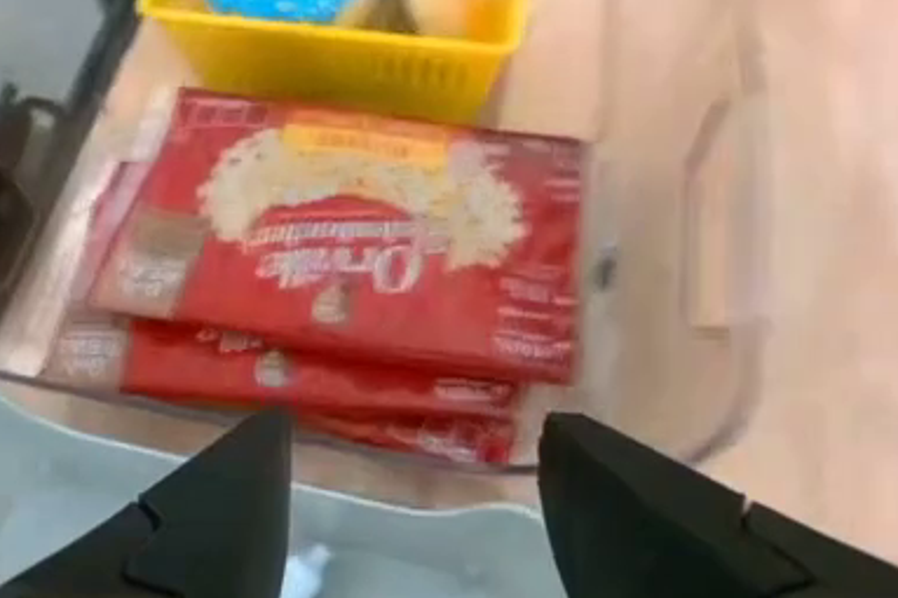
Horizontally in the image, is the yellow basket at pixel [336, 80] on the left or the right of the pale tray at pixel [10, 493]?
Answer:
Right
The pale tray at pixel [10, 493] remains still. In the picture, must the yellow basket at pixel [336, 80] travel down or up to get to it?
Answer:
Down
